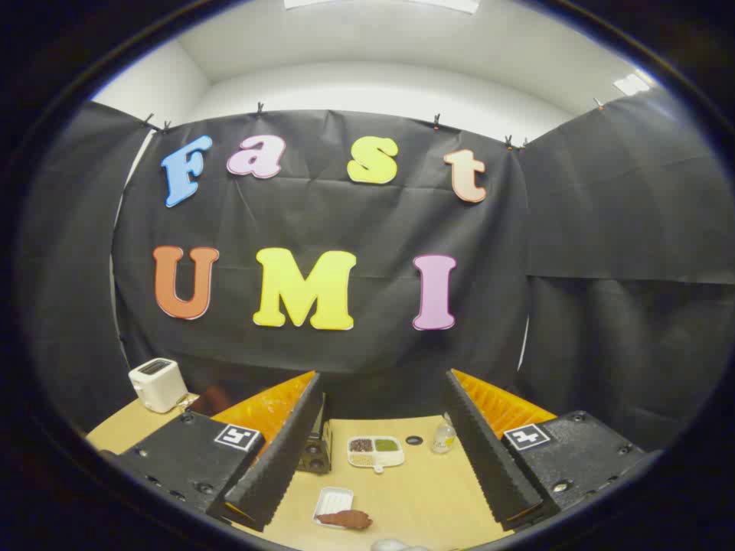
Depth-wise, of the white divided dish at (x=375, y=451) and the surface at (x=323, y=240), the nearer is the white divided dish at (x=375, y=451).
The distance separating the dark boxy appliance at (x=315, y=453) and the white divided dish at (x=375, y=451) is roughly 25.3 cm.
The small dark disc at (x=413, y=440) is at a depth of 58.8 cm.
By my estimate, the dark boxy appliance at (x=315, y=453) is 37.0 cm from the camera.
